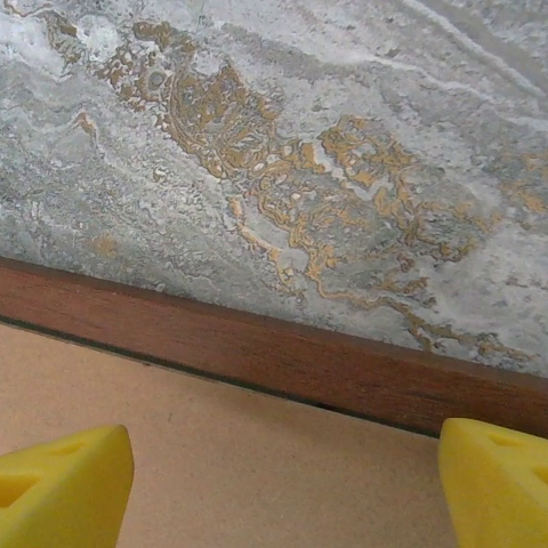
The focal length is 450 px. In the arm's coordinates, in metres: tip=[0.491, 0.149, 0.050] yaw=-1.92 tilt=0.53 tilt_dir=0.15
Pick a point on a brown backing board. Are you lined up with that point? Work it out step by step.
Brown backing board: pixel (409, 388)
Where the gripper would land: (310, 410)
Error right in the image ~ 0.025 m
Error up in the image ~ 0.008 m
Image right, in the arm's axes = (cos(yaw), sin(yaw)) = (cos(-1.92), sin(-1.92)) = (-0.342, -0.940)
Image up, in the arm's axes = (-sin(yaw), cos(yaw)) = (0.940, -0.342)
Move = error right * image right + error up * image up = 0.025 * (-0.342, -0.940) + 0.008 * (0.940, -0.342) = (-0.001, -0.026) m
New position = tip + move = (0.491, 0.149) + (-0.001, -0.026) = (0.490, 0.123) m
Length of the move = sqrt((-0.001)**2 + (-0.026)**2) = 0.026 m
Lined up (within 0.02 m)? 0.026 >= 0.02, so no
